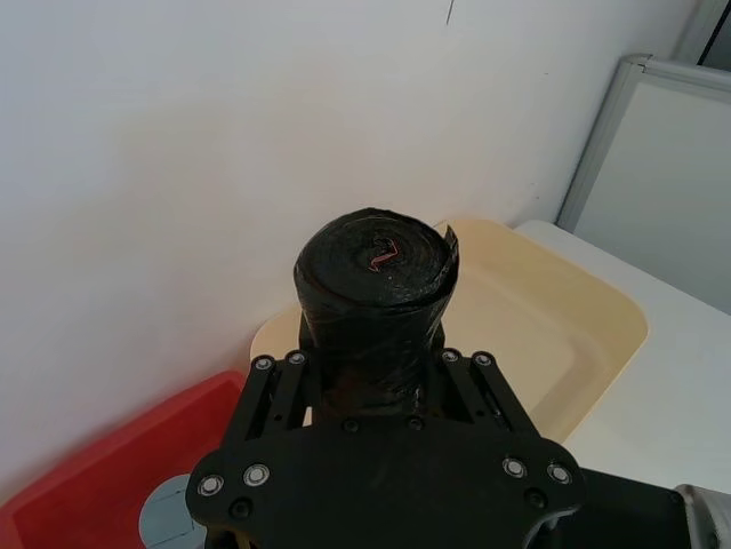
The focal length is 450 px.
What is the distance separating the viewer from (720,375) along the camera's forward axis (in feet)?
1.676

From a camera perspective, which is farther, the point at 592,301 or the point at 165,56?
the point at 592,301

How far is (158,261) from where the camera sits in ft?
1.004

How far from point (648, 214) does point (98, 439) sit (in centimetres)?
83.2

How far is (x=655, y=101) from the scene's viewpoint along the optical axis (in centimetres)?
68.0

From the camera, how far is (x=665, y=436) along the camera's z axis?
0.447m

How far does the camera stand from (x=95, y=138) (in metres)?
0.238

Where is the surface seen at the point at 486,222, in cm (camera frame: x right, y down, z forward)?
(15.1, -6.7, 55.9)

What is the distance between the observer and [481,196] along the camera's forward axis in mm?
590

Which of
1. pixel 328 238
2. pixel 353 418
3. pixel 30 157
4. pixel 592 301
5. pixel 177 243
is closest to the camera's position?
pixel 353 418

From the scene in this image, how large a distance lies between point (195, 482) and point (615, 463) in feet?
1.452

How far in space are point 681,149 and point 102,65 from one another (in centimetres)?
78.0

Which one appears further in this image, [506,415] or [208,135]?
[208,135]

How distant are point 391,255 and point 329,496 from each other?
7.0 centimetres

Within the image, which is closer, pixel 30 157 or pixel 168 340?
pixel 30 157

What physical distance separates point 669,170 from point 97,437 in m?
0.835

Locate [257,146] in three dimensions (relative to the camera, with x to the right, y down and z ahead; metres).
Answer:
(-0.074, -0.090, 0.311)

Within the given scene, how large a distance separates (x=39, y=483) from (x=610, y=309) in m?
0.531

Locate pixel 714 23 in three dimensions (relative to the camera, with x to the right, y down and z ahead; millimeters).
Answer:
(645, -466, 823)

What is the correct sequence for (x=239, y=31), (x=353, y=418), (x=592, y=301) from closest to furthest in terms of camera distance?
(x=353, y=418), (x=239, y=31), (x=592, y=301)

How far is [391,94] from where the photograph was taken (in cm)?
37.4

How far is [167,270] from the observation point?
0.315m

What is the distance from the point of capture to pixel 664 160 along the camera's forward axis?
2.315ft
